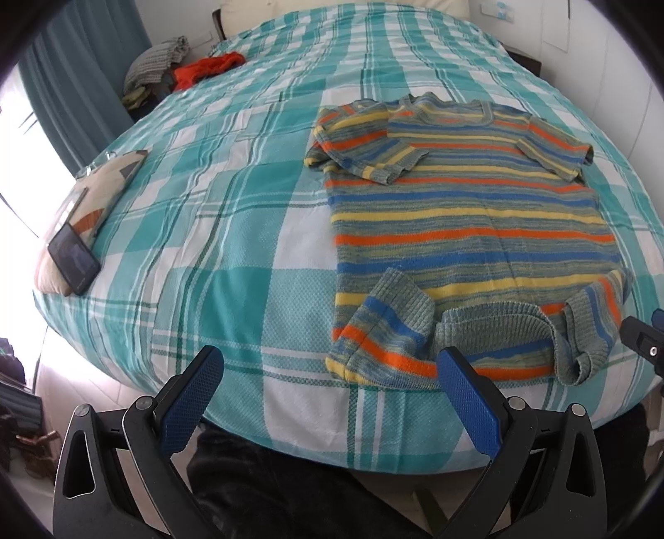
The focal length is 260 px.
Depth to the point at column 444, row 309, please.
Approximately 18.0cm.

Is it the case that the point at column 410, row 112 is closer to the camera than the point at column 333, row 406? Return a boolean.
False

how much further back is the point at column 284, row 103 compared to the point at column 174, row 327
Approximately 19.2cm.

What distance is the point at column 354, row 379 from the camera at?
Approximately 16.1cm.

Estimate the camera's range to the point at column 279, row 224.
Approximately 25.6cm.

